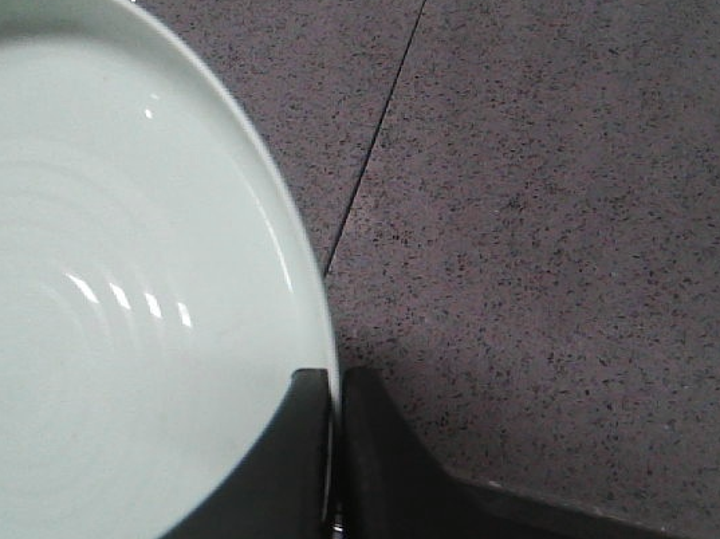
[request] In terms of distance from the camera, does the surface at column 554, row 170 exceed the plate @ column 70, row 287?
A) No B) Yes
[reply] B)
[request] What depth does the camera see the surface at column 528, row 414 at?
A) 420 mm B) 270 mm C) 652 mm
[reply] B)
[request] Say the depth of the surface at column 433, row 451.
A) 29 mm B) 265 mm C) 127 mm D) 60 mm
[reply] B)
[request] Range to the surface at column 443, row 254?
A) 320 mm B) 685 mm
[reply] A)
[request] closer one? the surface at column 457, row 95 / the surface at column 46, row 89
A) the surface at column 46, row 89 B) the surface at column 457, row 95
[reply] A)
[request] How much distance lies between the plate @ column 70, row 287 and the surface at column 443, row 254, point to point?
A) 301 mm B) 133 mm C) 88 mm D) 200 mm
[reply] D)
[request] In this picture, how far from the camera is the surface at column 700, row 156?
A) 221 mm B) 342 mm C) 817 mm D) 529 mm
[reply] B)
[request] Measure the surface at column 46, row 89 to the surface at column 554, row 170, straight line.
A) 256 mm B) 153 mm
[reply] A)
